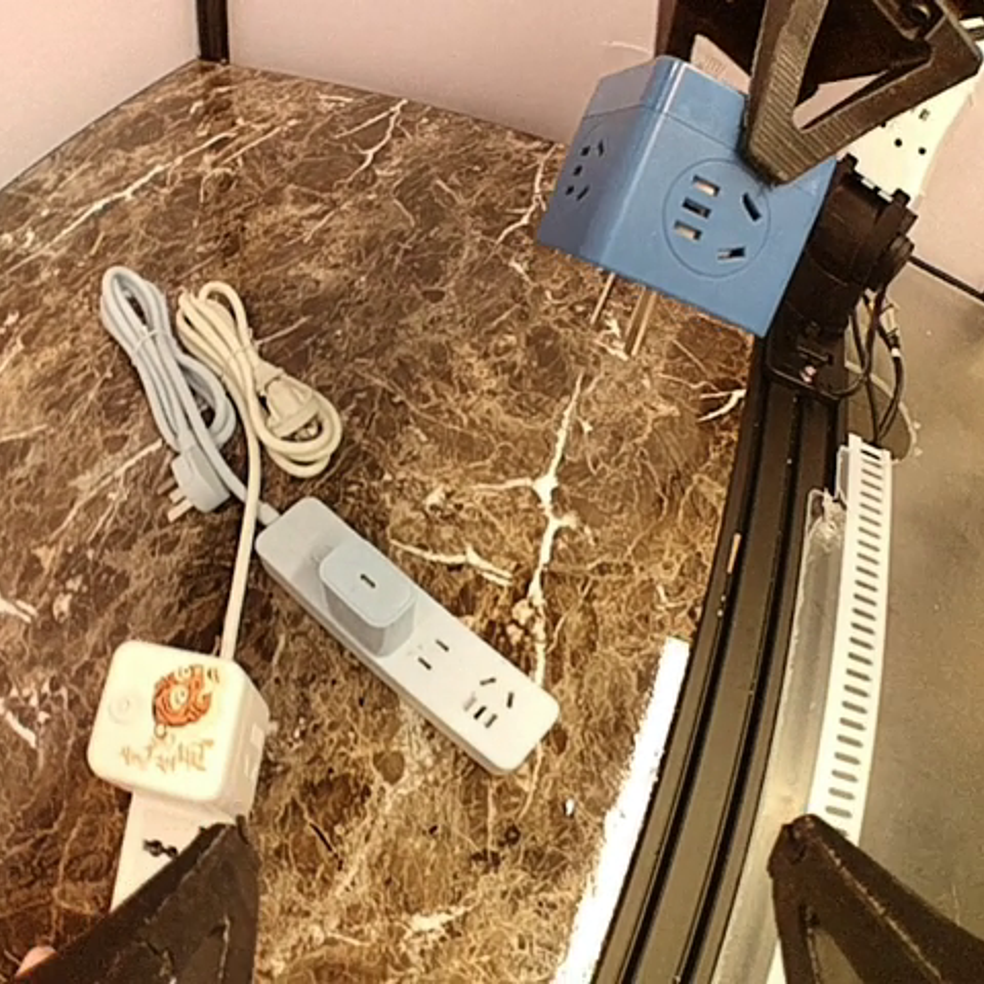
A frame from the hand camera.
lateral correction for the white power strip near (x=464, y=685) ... left
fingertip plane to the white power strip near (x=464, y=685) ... 20 centimeters
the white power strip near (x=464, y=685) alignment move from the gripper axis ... left 2 centimeters / down 13 centimeters
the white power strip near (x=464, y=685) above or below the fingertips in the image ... above
